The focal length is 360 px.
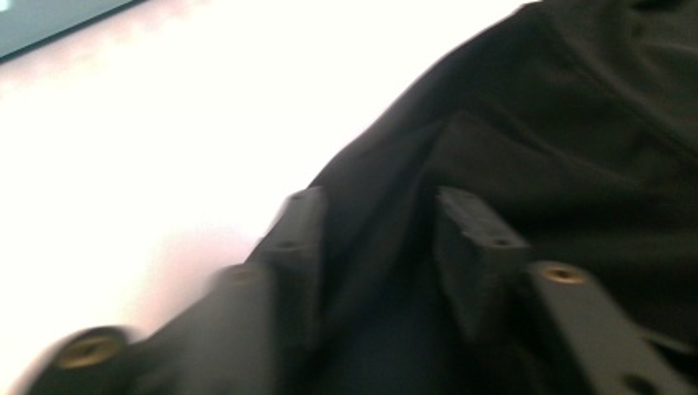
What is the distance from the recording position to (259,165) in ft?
0.42

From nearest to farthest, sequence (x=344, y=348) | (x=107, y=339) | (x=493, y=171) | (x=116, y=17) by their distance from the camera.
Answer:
1. (x=107, y=339)
2. (x=344, y=348)
3. (x=493, y=171)
4. (x=116, y=17)

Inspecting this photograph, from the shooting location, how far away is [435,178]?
0.338ft

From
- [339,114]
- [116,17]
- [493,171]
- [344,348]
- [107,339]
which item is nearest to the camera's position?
[107,339]

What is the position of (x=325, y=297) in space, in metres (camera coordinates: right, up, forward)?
(-0.006, -0.024, 0.086)

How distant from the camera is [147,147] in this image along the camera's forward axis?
0.14m

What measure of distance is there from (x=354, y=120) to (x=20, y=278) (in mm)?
121

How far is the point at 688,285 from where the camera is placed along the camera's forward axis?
8.8 cm

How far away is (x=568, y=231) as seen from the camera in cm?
9.7

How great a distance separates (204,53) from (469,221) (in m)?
0.14

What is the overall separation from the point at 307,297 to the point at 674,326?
86 mm

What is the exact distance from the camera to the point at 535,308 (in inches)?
2.49

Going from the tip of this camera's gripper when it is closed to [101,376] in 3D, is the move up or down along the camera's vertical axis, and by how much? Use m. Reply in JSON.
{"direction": "down", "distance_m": 0.021}

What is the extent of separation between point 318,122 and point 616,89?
0.11 meters

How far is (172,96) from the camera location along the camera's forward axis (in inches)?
5.85

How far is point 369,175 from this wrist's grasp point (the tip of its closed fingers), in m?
0.02

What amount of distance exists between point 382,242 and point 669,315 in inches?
2.77

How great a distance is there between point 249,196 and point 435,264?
0.218 ft

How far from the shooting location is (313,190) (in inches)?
3.86

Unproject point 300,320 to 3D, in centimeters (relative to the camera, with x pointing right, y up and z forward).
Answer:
(-1.0, -2.5, 7.4)

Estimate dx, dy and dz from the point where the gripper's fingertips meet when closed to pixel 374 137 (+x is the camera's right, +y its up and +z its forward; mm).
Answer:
(-1, 25, 0)

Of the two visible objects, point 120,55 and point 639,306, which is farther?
point 120,55

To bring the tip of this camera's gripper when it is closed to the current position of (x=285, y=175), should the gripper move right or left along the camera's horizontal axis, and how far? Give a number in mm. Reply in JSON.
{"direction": "left", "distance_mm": 31}

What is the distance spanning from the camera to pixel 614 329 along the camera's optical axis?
55 millimetres

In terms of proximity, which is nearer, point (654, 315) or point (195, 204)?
point (654, 315)

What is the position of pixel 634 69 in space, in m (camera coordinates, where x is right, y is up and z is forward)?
(0.112, 0.050, 0.139)

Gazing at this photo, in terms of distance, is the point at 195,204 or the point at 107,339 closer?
the point at 107,339
